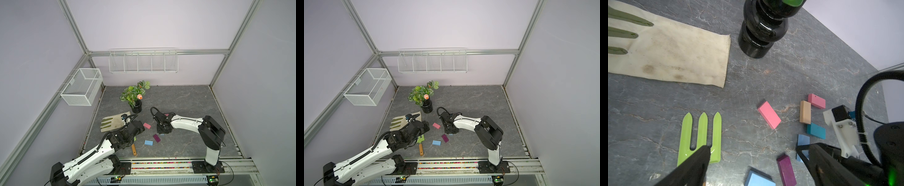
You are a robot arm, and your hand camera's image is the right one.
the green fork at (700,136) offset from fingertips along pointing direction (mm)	79
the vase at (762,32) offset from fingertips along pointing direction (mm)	176
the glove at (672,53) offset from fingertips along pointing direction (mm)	156
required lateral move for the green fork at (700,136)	left
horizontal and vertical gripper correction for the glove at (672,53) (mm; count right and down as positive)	(-170, -58)
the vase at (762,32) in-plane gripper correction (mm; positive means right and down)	(10, -93)
